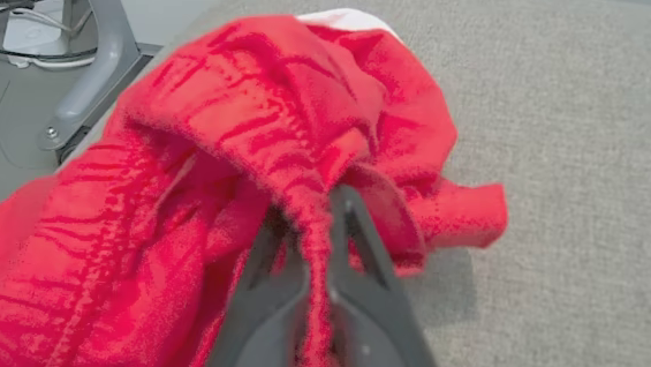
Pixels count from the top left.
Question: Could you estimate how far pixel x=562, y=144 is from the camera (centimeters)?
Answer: Close to 21.7 centimeters.

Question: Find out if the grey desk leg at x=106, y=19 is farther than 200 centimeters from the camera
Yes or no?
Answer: no

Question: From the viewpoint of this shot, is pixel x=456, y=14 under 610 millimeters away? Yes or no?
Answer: yes

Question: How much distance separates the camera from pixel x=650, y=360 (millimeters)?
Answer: Depth: 161 millimeters.

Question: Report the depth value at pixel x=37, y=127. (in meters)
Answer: Depth: 0.819 meters.

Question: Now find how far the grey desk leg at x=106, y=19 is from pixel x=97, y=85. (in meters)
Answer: My estimate is 0.093 meters.

